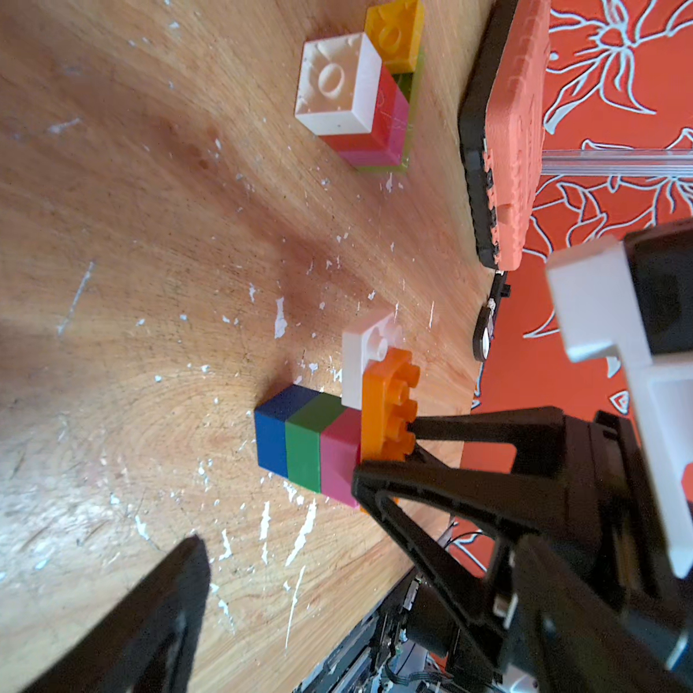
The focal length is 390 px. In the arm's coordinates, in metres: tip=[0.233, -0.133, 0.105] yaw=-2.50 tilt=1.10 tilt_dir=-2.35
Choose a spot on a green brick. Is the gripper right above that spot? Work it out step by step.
Green brick: at (309, 422)
Going straight down, the gripper lands at: (128, 450)
Offset right in the picture ≈ 0.068 m
Offset up in the picture ≈ -0.018 m (as if seen from straight overhead; perspective puts the point's pixel above the landing spot)
Picture right, in the arm's axes = (cos(yaw), sin(yaw)) = (cos(-2.50), sin(-2.50)) = (-0.801, -0.598)
Picture up, in the arm's axes = (-sin(yaw), cos(yaw)) = (0.598, -0.801)
Move = offset right × picture right + offset up × picture up = 0.068 × (-0.801, -0.598) + (-0.018) × (0.598, -0.801) = (-0.065, -0.026) m
Goal = tip + move = (0.233, -0.133) + (-0.065, -0.026) = (0.168, -0.159) m
Length of the move = √((-0.065)² + (-0.026)²) = 0.070 m
Lined up (within 0.02 m)? 0.070 ≥ 0.02, so no
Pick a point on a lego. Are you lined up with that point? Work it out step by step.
Lego: at (390, 410)
Going straight down, the gripper lands at: (128, 450)
Offset right in the picture ≈ 0.070 m
Offset up in the picture ≈ -0.003 m
Picture right, in the arm's axes = (cos(yaw), sin(yaw)) = (cos(-2.50), sin(-2.50)) = (-0.801, -0.598)
Picture up, in the arm's axes = (-sin(yaw), cos(yaw)) = (0.598, -0.801)
Move = offset right × picture right + offset up × picture up = 0.070 × (-0.801, -0.598) + (-0.003) × (0.598, -0.801) = (-0.058, -0.039) m
Goal = tip + move = (0.233, -0.133) + (-0.058, -0.039) = (0.175, -0.172) m
Length of the move = √((-0.058)² + (-0.039)²) = 0.070 m
Lined up (within 0.02 m)? 0.070 ≥ 0.02, so no
